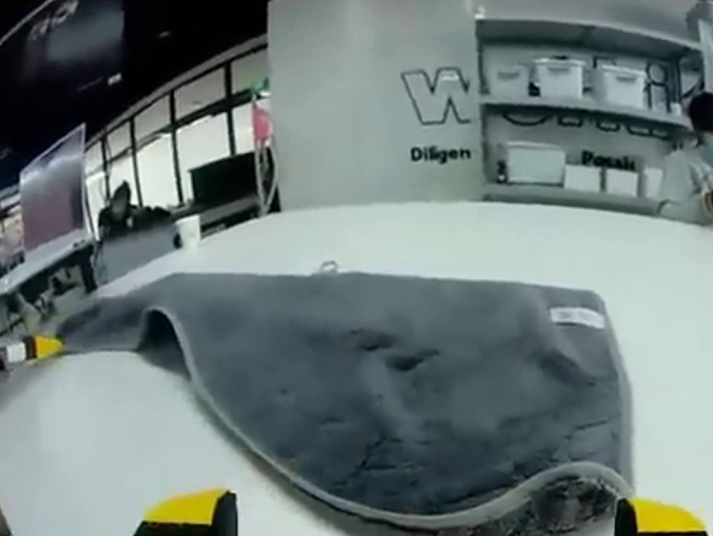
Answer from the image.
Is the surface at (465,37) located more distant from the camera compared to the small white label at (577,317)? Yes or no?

yes

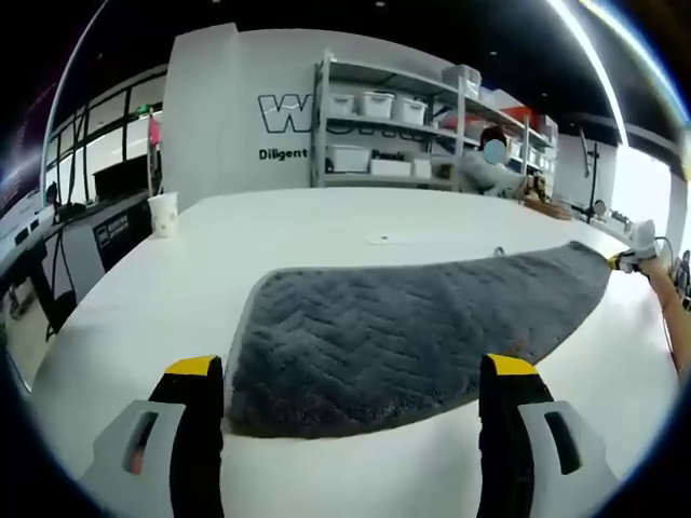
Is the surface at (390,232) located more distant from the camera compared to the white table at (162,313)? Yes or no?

yes

